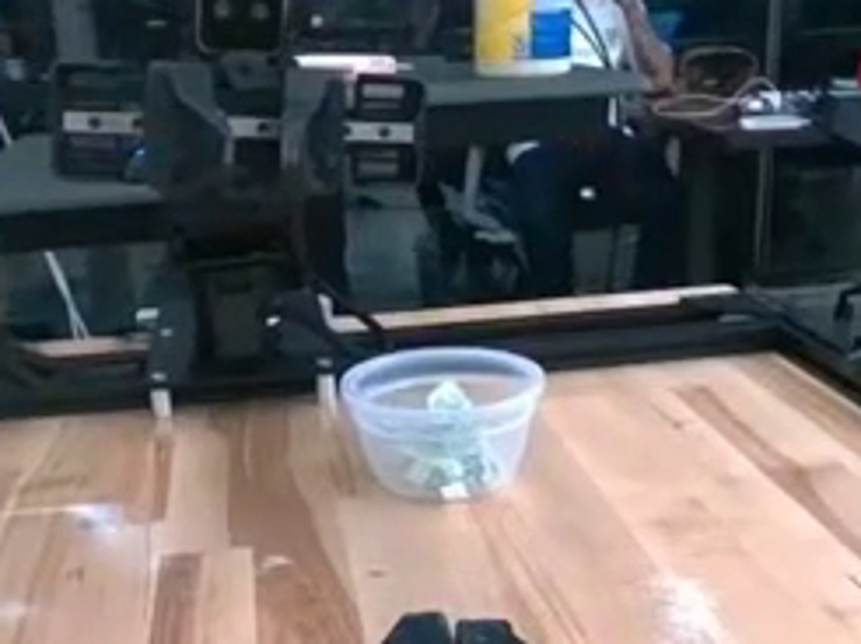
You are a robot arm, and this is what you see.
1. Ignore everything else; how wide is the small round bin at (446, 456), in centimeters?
Looks like 8.7 centimeters.
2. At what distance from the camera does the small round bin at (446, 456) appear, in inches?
The depth is 22.2 inches.
